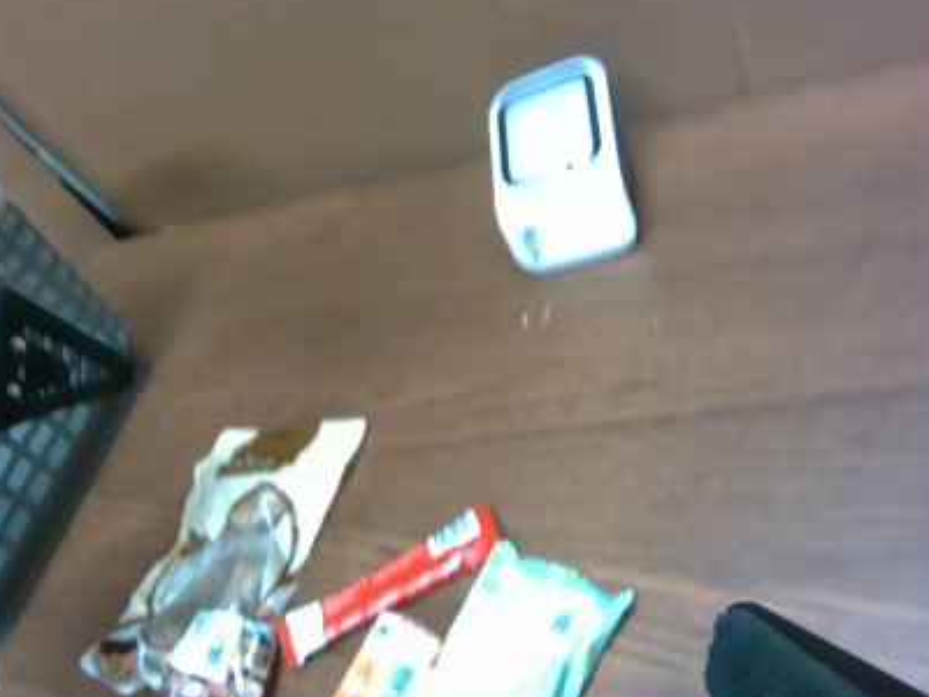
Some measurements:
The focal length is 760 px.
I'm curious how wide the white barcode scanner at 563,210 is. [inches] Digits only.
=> 3.5
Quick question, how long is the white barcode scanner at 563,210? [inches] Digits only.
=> 5.7
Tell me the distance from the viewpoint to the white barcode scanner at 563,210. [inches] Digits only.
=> 20.3
